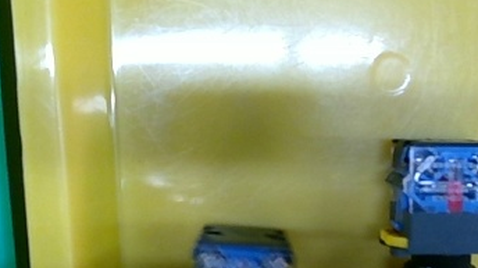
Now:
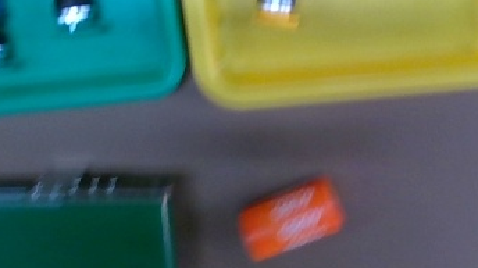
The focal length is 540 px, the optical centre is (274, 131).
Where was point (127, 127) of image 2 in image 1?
out of view
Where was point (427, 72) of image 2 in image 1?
out of view
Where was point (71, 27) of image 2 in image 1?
out of view
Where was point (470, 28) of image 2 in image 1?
out of view
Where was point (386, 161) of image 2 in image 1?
out of view
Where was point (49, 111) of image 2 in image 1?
out of view
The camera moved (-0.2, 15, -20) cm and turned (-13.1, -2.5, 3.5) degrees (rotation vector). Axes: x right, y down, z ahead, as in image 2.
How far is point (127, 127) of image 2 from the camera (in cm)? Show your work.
Same point in image 1: out of view, so can't triangulate
Depth by eye ≈ 46.8 cm
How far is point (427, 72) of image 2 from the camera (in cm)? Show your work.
Same point in image 1: out of view, so can't triangulate
Depth by eye ≈ 43.2 cm
